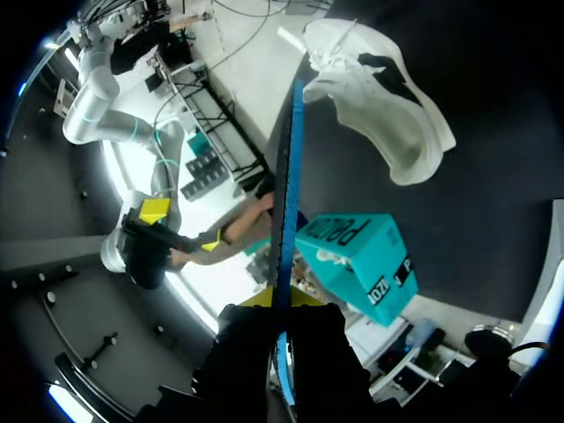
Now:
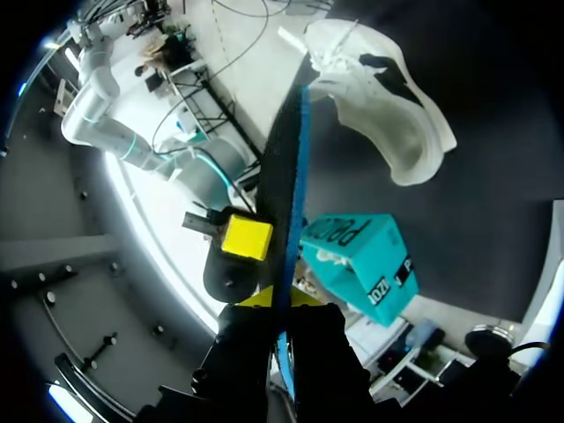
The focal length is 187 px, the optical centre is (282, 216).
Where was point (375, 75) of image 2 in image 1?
[374, 74]
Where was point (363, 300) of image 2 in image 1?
[363, 300]
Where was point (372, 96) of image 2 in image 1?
[371, 95]
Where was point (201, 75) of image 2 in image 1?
[201, 75]
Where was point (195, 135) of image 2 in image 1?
[194, 135]
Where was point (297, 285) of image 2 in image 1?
[297, 285]
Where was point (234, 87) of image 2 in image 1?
[234, 87]
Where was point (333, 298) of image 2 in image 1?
[333, 298]
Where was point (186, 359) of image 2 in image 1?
[186, 359]
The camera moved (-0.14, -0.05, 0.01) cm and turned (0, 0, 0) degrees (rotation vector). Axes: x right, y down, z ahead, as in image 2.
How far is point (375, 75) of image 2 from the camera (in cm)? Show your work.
Same point in image 1: (374, 74)
Lens distortion: too large to triangulate
Depth ≈ 14.9 cm
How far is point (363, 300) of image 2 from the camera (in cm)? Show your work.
Same point in image 1: (363, 300)
Lens distortion: too large to triangulate
Depth ≈ 55.2 cm
